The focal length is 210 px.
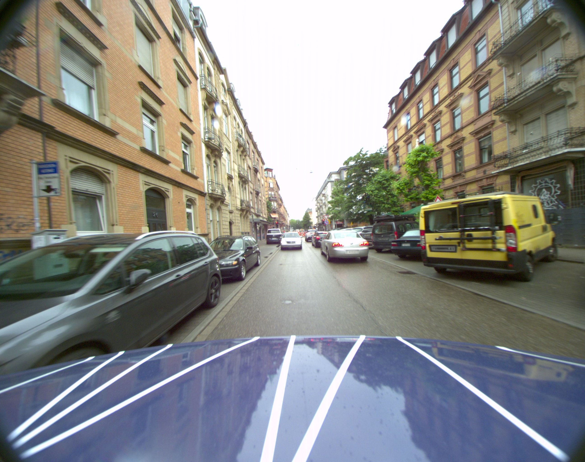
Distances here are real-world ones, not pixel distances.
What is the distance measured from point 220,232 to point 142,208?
27.4ft

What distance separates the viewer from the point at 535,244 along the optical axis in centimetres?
528

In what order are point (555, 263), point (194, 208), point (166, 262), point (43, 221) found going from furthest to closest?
point (194, 208) > point (555, 263) > point (43, 221) > point (166, 262)

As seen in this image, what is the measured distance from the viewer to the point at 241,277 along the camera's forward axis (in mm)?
6437

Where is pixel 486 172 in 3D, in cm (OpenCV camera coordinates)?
(1411, -447, 1501)

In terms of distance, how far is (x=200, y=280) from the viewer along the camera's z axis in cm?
368

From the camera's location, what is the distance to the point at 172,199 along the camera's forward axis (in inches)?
386

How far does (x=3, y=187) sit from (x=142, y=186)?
4.03 m

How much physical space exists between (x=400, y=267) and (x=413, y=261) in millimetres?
1540

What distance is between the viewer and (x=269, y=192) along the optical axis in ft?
209

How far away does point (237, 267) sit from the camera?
6233 millimetres

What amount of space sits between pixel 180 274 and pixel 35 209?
14.0 feet

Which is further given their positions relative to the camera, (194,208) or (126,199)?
(194,208)

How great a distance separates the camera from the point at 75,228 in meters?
5.92

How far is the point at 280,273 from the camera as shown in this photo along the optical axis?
8.01m

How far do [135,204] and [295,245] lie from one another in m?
10.8

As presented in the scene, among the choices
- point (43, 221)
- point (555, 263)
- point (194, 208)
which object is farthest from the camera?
point (194, 208)

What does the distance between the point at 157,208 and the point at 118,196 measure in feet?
8.72

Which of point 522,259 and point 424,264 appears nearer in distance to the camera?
point 522,259

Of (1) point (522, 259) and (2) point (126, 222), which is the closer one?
(1) point (522, 259)

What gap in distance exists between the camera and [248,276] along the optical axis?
304 inches

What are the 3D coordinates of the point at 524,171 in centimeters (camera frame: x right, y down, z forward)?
(1392, -374, 1238)

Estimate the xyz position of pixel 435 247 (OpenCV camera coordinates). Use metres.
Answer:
(4.00, 0.39, 5.80)
